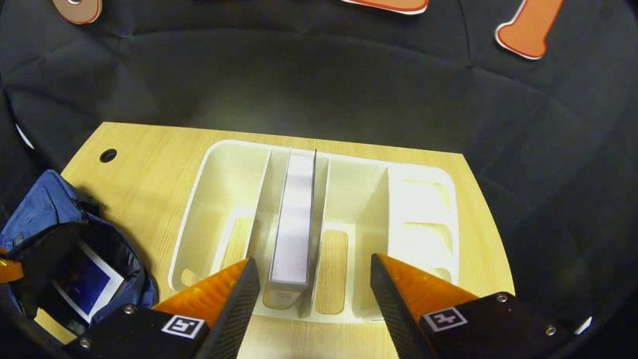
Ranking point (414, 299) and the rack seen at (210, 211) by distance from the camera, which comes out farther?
That would be the rack seen at (210, 211).
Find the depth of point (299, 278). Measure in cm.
17.7 cm, roughly.
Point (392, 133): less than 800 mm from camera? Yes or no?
Yes
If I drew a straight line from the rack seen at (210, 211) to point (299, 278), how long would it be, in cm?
It comes to 22.8 cm.
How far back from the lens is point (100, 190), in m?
Around 0.404 m.
